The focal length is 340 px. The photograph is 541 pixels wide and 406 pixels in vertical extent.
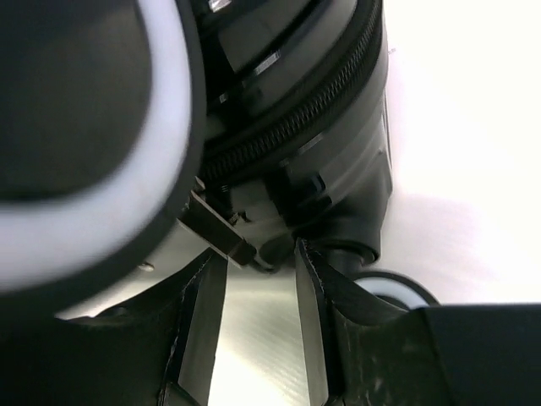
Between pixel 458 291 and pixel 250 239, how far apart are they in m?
0.104

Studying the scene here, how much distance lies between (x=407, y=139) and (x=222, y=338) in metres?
0.167

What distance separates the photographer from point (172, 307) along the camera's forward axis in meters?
0.078

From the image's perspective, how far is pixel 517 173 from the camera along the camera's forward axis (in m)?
0.174

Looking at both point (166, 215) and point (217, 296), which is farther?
point (217, 296)

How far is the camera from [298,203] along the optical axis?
129 millimetres

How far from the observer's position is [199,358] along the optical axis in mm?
94

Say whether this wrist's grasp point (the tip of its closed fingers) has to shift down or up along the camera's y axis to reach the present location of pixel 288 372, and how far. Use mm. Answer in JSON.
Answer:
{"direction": "down", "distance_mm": 69}

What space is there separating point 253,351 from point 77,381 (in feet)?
0.523

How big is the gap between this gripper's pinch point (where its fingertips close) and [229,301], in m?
0.078

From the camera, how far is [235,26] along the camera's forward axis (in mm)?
76

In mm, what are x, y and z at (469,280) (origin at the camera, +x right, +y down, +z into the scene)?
(96, 36, 160)

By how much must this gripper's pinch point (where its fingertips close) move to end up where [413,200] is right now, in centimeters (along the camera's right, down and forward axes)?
(8.6, -2.2, 4.0)

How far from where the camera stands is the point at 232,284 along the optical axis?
0.702 feet

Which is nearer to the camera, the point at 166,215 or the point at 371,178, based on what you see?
the point at 166,215

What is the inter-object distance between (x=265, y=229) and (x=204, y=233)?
1.39 inches

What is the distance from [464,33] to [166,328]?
267 millimetres

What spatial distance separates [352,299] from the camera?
0.272 ft

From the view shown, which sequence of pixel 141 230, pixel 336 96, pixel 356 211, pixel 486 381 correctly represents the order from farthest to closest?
1. pixel 356 211
2. pixel 336 96
3. pixel 141 230
4. pixel 486 381

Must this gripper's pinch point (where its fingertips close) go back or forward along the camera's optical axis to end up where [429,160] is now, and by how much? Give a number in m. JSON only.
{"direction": "forward", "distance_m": 0.048}

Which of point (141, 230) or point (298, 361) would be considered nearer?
point (141, 230)

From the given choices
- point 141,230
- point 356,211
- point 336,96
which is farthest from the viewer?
point 356,211

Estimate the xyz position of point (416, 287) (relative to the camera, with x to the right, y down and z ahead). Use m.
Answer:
(0.059, 0.033, 0.136)

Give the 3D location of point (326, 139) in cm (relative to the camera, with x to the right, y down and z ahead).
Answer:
(1.8, -2.1, 10.9)

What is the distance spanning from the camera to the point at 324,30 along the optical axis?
0.091 metres

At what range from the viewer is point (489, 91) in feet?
0.661

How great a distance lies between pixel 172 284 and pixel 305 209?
0.060 meters
